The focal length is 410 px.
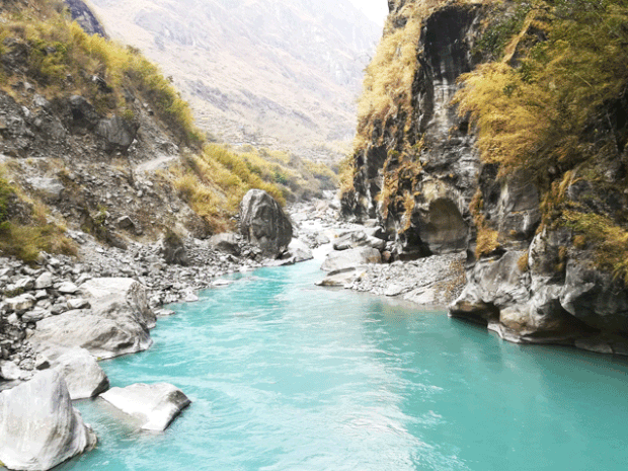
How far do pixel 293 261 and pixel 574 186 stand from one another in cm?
2202

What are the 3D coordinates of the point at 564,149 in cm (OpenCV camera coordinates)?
(646, -222, 1057)

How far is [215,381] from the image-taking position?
382 inches

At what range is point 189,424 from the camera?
7.57 meters

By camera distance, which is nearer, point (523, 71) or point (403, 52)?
point (523, 71)

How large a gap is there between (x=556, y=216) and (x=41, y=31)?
2830 cm

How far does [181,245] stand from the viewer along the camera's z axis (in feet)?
80.7

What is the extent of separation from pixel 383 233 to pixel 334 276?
867cm

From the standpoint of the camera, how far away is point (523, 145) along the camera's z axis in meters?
11.5

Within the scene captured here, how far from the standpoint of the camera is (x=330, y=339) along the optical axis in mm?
12639

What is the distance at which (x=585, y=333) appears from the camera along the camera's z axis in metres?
10.6

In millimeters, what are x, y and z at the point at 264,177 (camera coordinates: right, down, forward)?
(-6894, -8112, 57781)

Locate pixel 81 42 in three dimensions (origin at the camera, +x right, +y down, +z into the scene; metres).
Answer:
(-14.74, -12.27, 26.07)

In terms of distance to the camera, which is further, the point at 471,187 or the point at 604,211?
the point at 471,187

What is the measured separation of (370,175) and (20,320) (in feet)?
89.8

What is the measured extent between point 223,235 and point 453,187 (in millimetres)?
16477

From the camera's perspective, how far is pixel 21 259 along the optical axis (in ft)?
44.7

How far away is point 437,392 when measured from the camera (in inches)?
344

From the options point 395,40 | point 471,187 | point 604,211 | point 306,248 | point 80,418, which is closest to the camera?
point 80,418

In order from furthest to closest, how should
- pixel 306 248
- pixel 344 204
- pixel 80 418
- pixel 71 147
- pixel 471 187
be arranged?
pixel 344 204, pixel 306 248, pixel 71 147, pixel 471 187, pixel 80 418

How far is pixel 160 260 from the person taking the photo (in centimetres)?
2165

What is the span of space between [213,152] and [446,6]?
85.4ft

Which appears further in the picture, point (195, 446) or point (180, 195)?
point (180, 195)
